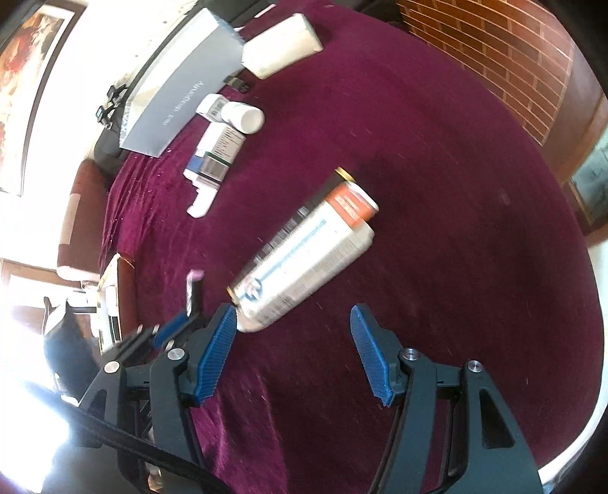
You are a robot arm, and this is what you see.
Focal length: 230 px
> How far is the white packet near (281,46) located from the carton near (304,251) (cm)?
28.6cm
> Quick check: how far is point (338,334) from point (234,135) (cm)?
23.2cm
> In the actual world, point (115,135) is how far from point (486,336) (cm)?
190.2cm
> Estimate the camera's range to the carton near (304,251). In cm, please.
16.5cm
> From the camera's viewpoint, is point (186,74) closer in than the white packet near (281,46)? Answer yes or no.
no
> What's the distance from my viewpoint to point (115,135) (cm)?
113.9cm
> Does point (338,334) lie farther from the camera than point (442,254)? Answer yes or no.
yes
